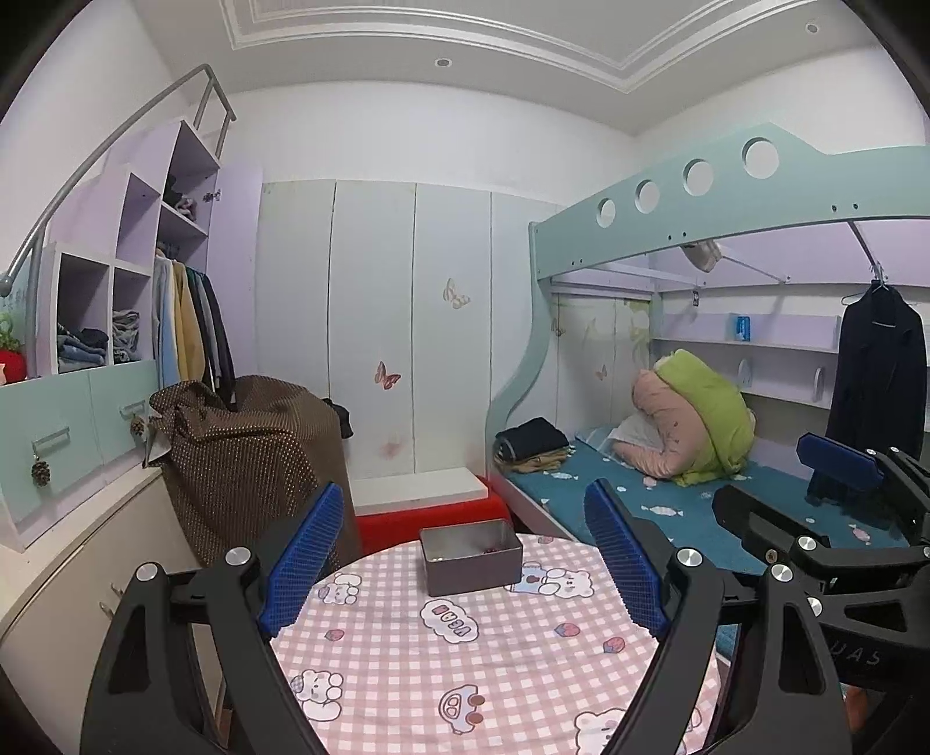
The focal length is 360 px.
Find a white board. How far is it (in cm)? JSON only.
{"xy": [453, 218], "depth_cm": 170.3}
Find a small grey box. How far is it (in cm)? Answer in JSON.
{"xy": [457, 570], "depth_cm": 46.7}
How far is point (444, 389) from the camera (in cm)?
180.4
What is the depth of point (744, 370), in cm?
143.1
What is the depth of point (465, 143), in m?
1.68
